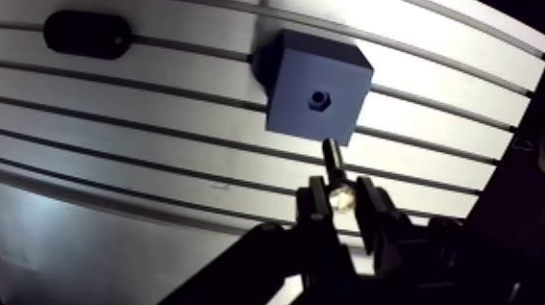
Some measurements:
If I'm looking through this camera, how far away is the surface at 365,241 in centimeters? A rough figure will do. Digits only.
Answer:
15
how far away is the surface at 9,38 from the camera in this shot
Use centimeters. A rough figure will do. Digits only.
Answer:
33
So is the surface at 525,200 further from the camera than 90 cm, would you say?
Answer:
Yes
please estimate depth for the surface at 355,198
Use centimeters. A rough figure will do. Digits only.
Answer:
17
